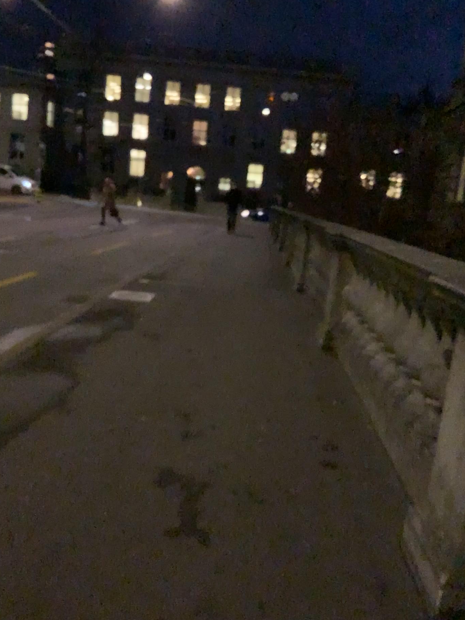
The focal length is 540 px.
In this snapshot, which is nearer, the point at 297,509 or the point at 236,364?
the point at 297,509

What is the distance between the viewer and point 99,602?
1.74 meters

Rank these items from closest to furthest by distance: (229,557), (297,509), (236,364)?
(229,557) < (297,509) < (236,364)

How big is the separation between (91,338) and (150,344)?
52 centimetres

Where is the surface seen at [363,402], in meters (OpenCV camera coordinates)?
(0.84, 0.59, 3.49)

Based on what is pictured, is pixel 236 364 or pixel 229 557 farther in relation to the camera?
pixel 236 364

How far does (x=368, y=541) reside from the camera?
2152mm

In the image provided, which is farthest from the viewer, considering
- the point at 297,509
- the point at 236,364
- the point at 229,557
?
the point at 236,364

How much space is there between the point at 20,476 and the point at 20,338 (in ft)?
8.19

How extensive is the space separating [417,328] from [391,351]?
409 millimetres

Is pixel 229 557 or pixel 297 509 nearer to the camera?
pixel 229 557

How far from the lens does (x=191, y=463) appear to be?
2659mm

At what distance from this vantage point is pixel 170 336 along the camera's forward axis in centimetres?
492

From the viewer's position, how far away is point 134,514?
2205 mm

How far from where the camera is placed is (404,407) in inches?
111

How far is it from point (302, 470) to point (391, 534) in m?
0.57

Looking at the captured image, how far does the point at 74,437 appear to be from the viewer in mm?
2841

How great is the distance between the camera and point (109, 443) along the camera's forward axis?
9.22ft

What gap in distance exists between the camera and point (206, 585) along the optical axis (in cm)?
185

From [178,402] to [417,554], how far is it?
180 cm

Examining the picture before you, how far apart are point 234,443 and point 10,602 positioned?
4.66 feet

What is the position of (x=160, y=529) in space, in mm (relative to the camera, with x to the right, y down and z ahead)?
(-279, 851, 2118)

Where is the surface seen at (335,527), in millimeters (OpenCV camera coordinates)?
(421, 885, 2236)
